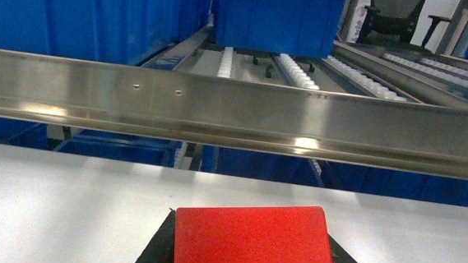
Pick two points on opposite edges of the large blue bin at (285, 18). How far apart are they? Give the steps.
Physical size: about 33.2 cm
Edge pixels: (214, 9), (337, 25)
Size in pixels = sqrt((337 - 214)^2 + (25 - 9)^2) = 124 px
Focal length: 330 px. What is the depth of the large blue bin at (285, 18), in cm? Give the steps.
Depth = focal length * physical size / size in pixels = 330 * 33.2 / 124 = 88.4 cm
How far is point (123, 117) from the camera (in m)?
0.468
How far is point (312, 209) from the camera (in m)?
0.078
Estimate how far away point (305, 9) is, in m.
0.863
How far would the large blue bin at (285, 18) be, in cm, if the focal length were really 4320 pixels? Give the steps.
Depth = focal length * physical size / size in pixels = 4320 * 33.2 / 124 = 1156.6 cm
